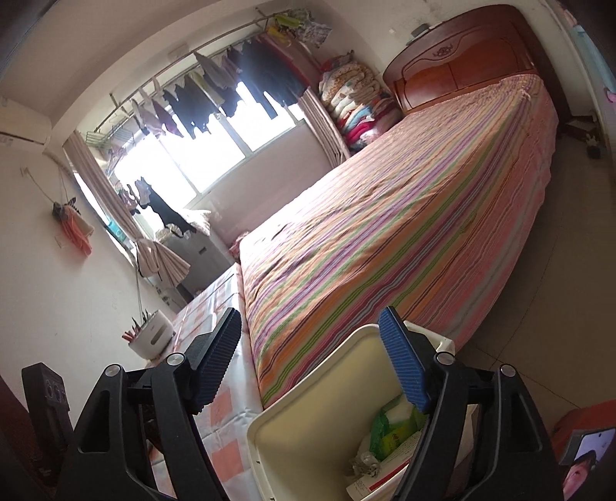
**Question:** Is the spot at (331,292) or is the spot at (251,324) the farther one from the camera? Answer in a sentence.
**Answer:** Ranking the spot at (331,292) and the spot at (251,324) by depth, the farther comes out as the spot at (251,324).

**Question:** What's the spatial distance between the spot at (368,103) and the spot at (196,256)? Answer in a sentence.
**Answer:** Going straight from the spot at (368,103) to the spot at (196,256) covers 8 ft.

**Question:** What is the depth value of the spot at (368,103)? Answer in a sentence.
**Answer:** Looking through the camera, the spot at (368,103) is about 7 ft away.

**Question:** The spot at (149,152) is how far from the camera? Answer in a sentence.
**Answer:** Relative to the camera, the spot at (149,152) sits at a depth of 7 ft.

**Question:** camera to the spot at (196,256) distance pls
Answer in a sentence.
**Answer:** The spot at (196,256) appears at a camera distance of 7 ft.

